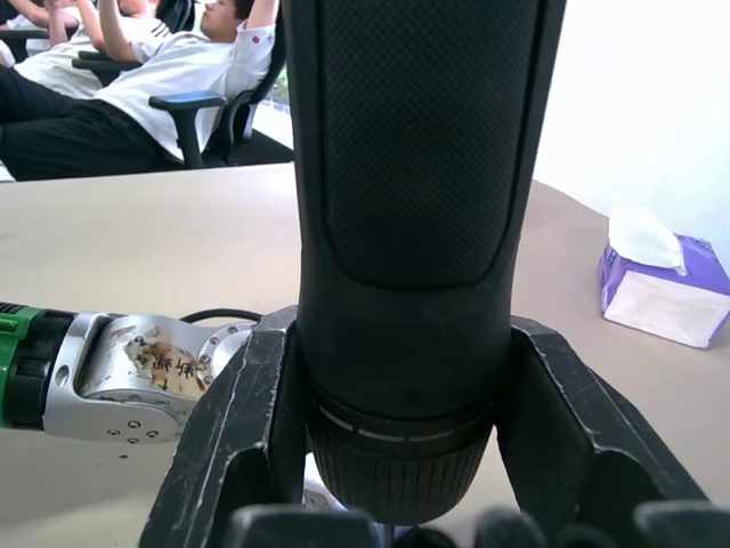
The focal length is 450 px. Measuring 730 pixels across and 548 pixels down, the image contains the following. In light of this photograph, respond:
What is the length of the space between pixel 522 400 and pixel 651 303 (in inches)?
16.55

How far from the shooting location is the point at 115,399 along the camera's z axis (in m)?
0.201

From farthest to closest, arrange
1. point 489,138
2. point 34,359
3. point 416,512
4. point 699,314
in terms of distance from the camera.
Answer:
1. point 699,314
2. point 34,359
3. point 416,512
4. point 489,138

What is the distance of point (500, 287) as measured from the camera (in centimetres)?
6.7

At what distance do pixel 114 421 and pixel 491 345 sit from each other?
198 mm

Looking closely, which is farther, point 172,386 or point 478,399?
point 172,386

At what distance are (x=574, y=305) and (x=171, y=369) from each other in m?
0.401

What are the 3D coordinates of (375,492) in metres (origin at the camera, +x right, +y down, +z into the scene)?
(0.002, 0.041, 0.082)

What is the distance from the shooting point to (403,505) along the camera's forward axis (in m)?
0.083

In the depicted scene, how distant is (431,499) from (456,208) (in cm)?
5.7

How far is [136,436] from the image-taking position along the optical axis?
0.690ft

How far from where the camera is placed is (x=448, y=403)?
72mm

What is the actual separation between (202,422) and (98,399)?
0.568 ft

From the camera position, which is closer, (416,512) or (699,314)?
(416,512)

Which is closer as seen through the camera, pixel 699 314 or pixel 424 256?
pixel 424 256

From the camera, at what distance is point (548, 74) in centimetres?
5.7

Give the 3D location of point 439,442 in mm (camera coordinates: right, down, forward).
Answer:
(13, 29, 75)

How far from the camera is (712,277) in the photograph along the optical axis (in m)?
0.417

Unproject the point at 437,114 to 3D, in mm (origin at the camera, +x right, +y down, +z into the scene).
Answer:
(9, -19, 54)

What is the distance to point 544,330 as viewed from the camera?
78 mm

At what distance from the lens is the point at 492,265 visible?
2.51 inches

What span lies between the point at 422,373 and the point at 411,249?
2.1cm

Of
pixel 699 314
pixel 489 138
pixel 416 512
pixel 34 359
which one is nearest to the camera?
pixel 489 138
